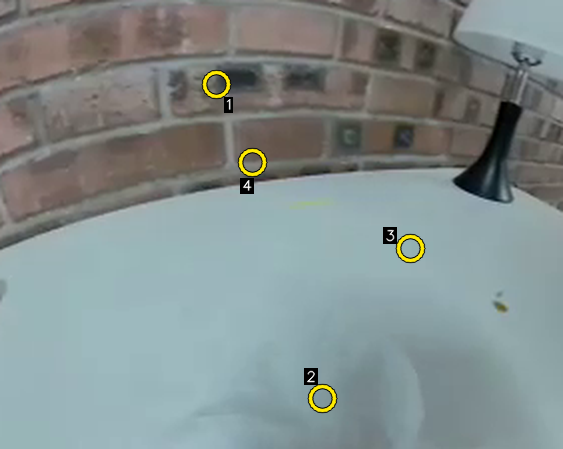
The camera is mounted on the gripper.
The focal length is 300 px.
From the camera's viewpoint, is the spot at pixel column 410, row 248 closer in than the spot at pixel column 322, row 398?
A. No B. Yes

A. No

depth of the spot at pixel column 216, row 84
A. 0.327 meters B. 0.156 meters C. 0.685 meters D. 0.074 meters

A. 0.327 meters

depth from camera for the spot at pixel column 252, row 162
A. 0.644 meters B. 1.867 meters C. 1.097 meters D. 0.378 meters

D. 0.378 meters

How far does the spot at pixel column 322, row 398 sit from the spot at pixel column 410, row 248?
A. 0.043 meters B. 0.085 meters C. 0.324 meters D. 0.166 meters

D. 0.166 meters

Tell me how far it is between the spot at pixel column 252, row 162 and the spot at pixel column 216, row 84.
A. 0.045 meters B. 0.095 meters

B. 0.095 meters

